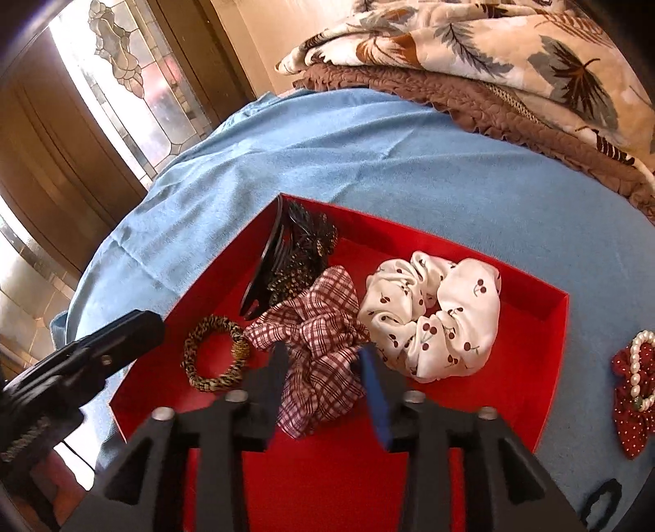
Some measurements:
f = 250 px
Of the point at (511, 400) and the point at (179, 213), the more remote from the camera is the point at (179, 213).
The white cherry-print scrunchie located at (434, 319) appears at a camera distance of 0.111 m.
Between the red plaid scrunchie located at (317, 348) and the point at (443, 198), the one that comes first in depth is the red plaid scrunchie located at (317, 348).
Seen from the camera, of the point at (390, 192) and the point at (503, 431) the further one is the point at (390, 192).
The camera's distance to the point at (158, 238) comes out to 0.296 m.
